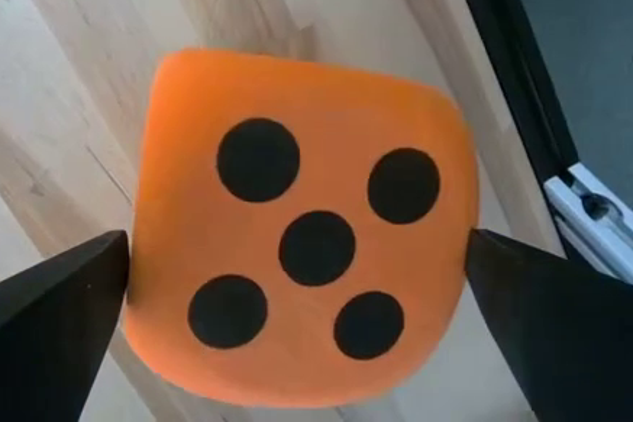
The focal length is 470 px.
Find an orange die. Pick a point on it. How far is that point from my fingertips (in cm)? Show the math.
Where the fingertips would meet: at (300, 247), depth ≈ 11.0 cm
Orange die: at (306, 209), depth ≈ 9.8 cm
Ahead = object depth − fingertip depth = 9.8 − 11.0 = -1.2 cm
Right of the fingertips ≈ 0.0 cm
Down from the fingertips ≈ -1.0 cm
Total distance = √(ahead² + right² + down²) = √((-1.2)² + 0.0² + (-1.0)²) = 1.6 cm
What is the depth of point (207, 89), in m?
0.094
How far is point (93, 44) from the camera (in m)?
0.162
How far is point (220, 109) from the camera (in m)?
0.094
